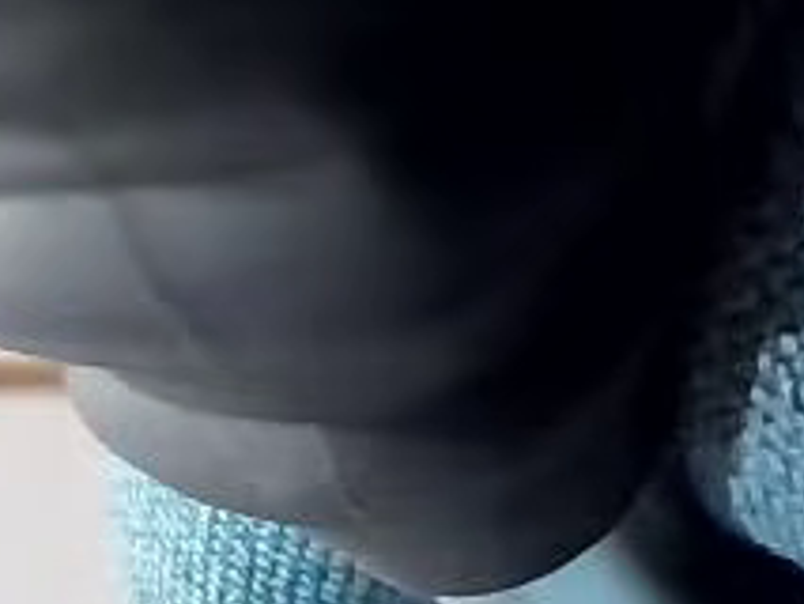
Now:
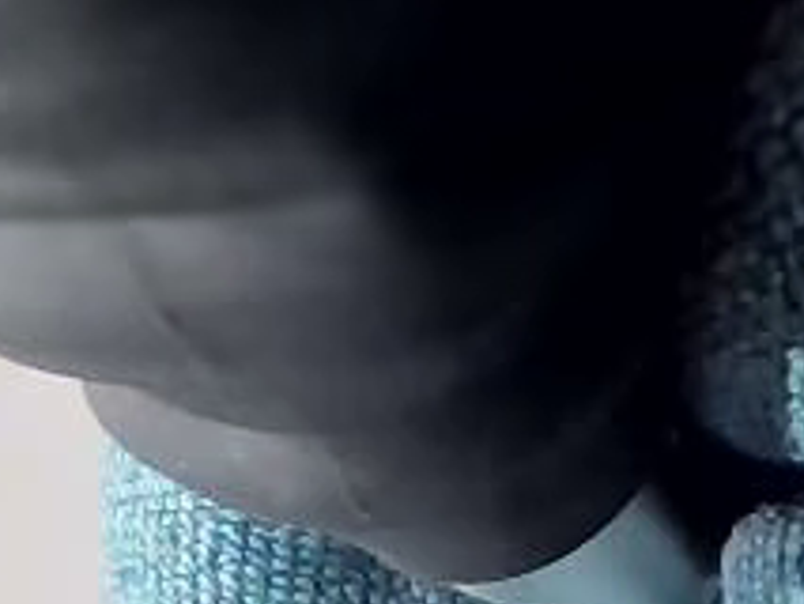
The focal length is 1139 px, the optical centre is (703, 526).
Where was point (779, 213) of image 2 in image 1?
on the gripper
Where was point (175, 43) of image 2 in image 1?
on the gripper
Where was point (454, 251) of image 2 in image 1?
on the gripper
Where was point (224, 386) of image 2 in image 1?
on the gripper
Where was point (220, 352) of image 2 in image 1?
on the gripper
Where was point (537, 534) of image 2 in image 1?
on the gripper
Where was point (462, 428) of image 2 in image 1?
on the gripper
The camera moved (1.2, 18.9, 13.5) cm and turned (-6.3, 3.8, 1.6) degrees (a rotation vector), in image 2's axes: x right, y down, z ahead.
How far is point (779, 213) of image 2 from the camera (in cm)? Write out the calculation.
In image 1: it moves with the camera, so can't triangulate
Depth by eye ≈ 6.5 cm
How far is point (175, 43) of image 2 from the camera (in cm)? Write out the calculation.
In image 1: it moves with the camera, so can't triangulate
Depth by eye ≈ 5.0 cm
